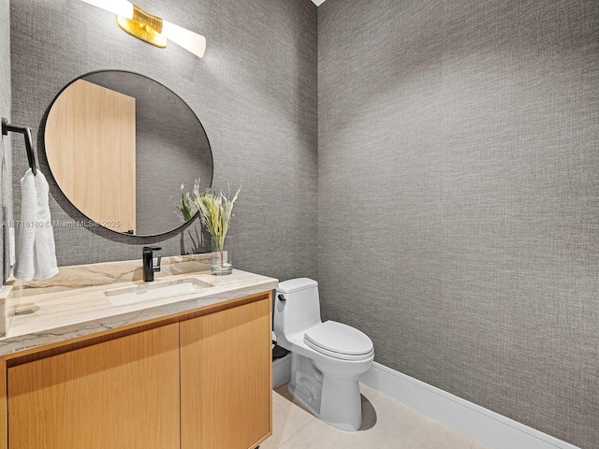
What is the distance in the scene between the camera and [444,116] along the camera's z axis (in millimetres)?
1646

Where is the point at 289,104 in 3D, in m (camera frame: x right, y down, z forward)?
(-0.07, -0.87, 2.09)

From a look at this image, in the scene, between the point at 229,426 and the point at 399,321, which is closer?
the point at 229,426

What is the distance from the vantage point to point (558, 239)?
132 centimetres

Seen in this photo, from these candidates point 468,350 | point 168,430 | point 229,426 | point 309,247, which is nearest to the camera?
point 168,430

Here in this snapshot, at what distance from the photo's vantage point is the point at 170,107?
4.93 ft

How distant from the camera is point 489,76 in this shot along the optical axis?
1491mm

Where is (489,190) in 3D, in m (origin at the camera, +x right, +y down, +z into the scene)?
(0.98, -0.18, 1.49)

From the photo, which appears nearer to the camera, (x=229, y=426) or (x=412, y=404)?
(x=229, y=426)

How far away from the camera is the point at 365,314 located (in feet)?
6.58

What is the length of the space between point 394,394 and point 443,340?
52 cm

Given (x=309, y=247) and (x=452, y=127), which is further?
(x=309, y=247)

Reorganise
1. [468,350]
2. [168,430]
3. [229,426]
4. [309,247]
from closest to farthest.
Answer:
[168,430], [229,426], [468,350], [309,247]

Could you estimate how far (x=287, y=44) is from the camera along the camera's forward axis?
2.07m

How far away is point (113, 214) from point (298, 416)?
58.5 inches

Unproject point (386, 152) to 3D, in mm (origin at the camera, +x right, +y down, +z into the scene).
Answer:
(566, -468, 1890)

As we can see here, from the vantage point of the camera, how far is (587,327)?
4.15 feet

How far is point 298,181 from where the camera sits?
2145mm

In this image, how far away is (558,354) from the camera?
1329 mm

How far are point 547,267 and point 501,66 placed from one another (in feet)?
3.32

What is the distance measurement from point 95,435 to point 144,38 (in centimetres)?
163

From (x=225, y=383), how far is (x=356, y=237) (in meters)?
1.25

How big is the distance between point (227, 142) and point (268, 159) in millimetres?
312
